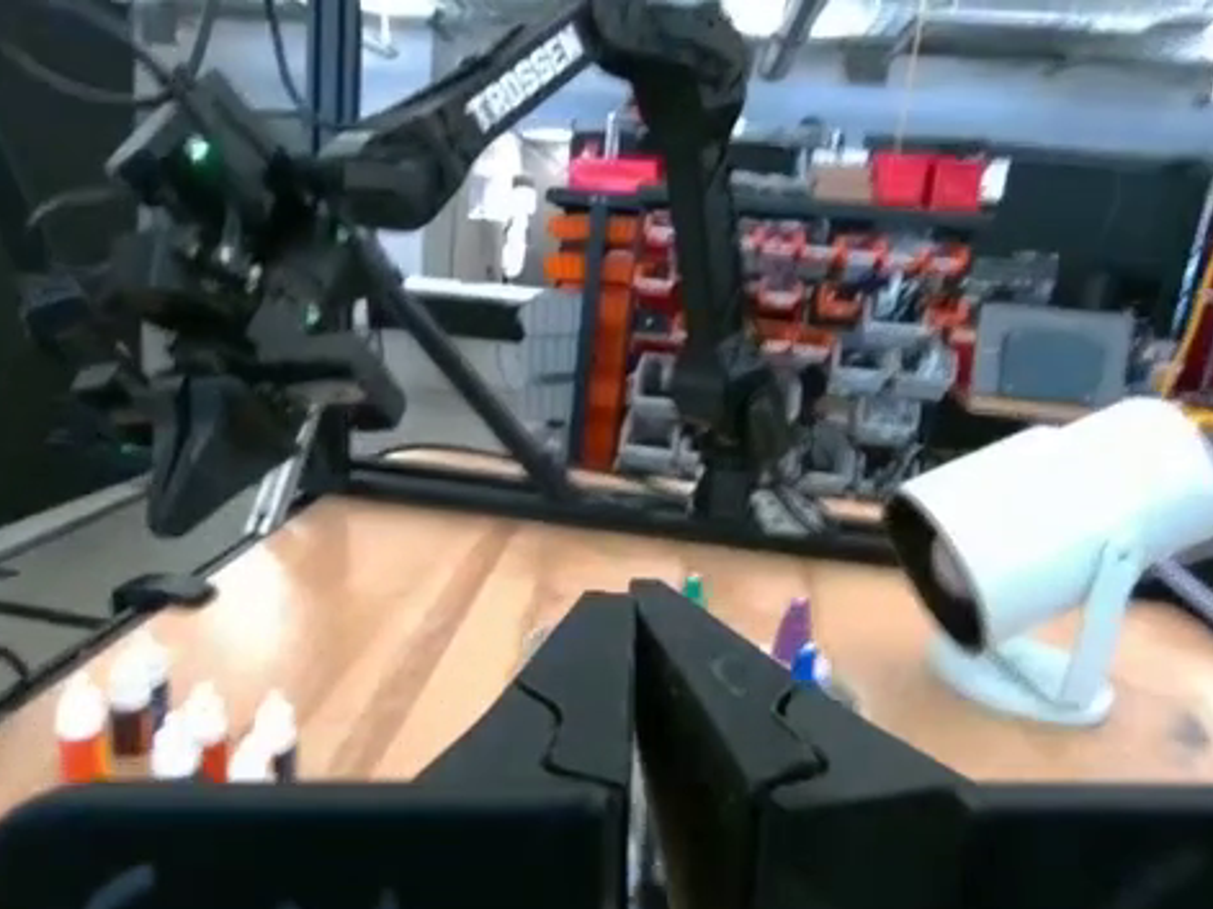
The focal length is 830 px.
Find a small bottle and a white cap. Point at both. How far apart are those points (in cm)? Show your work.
Small bottle: pixel (127, 678), depth: about 37.5 cm
White cap: pixel (83, 709), depth: about 35.3 cm
Offset in the image plane: about 1.1 cm
Depth offset = 37.5 - 35.3 = 2.2 cm
Total distance = sqrt(offset in the image plane^2 + depth offset^2) = sqrt(1.1^2 + 2.2^2) = 2.5 cm
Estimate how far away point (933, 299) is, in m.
2.090
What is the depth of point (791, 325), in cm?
220.6
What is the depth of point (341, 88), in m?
0.664
